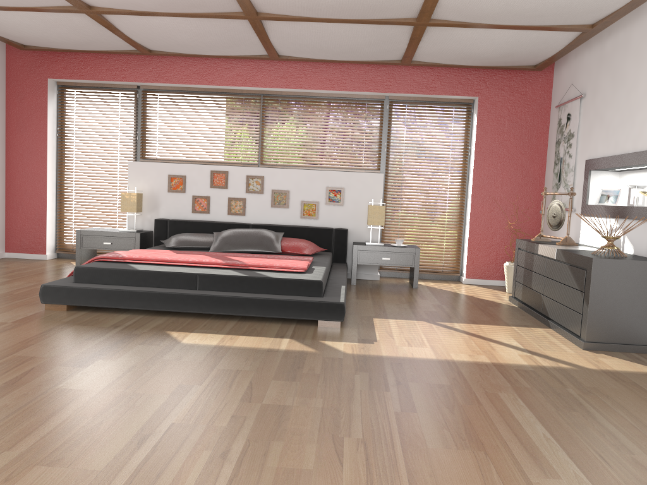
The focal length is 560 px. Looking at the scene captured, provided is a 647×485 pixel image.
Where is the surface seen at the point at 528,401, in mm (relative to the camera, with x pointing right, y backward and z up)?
(969, -2649, -754)

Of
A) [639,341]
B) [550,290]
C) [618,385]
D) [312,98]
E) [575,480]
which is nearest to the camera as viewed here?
[575,480]

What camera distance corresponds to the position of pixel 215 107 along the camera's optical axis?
21.4 feet

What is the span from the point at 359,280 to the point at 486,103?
2.42 meters

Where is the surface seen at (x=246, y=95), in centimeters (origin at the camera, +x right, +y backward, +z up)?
(-89, -653, 171)

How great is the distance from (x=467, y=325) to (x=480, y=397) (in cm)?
160

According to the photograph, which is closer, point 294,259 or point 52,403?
point 52,403

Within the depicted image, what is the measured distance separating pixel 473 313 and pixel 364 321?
109cm

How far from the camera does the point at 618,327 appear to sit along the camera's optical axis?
3674 millimetres

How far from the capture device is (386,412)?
243cm

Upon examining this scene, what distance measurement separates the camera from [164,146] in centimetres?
663

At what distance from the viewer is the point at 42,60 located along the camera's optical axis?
6425 millimetres

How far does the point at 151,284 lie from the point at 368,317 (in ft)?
5.38

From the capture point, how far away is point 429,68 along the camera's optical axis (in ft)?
20.4

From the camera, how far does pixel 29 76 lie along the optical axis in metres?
6.45

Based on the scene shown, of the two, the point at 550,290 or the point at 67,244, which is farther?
the point at 67,244

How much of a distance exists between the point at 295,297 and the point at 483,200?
3.17m

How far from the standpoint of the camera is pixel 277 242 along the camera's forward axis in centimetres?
565

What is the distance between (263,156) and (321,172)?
78cm

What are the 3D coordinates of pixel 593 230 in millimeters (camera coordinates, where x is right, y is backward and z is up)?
(2384, -4946, 103)

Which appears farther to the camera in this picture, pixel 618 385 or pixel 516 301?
pixel 516 301

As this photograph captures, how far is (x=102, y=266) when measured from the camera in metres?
4.22

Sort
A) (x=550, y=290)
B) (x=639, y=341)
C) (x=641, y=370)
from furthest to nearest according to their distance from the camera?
(x=550, y=290)
(x=639, y=341)
(x=641, y=370)
